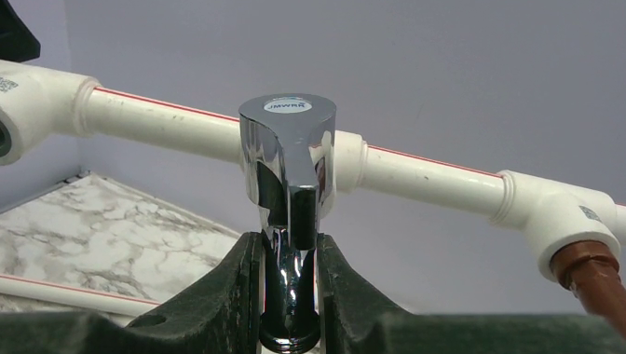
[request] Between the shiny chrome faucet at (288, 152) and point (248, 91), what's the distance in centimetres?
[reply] 56.3
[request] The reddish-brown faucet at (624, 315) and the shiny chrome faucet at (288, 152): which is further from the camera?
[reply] reddish-brown faucet
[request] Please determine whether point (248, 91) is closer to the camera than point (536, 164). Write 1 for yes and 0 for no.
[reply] 0
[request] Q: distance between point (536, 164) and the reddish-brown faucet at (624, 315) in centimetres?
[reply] 40.5
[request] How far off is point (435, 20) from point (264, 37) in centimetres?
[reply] 24.4
